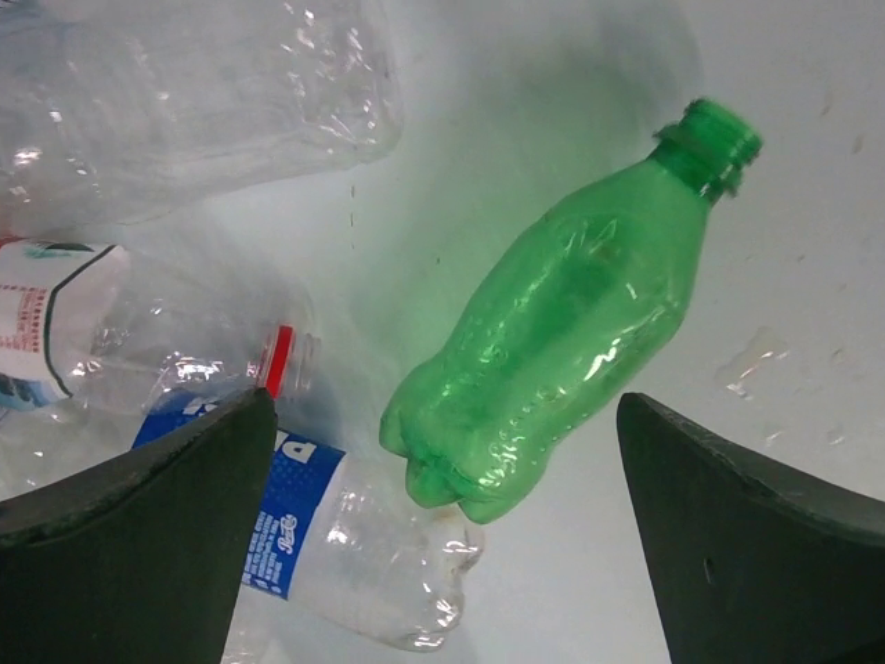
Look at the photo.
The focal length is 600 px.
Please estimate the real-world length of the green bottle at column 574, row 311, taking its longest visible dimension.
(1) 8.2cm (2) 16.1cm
(2)
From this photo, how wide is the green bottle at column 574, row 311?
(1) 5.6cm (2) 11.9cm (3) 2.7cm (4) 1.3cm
(1)
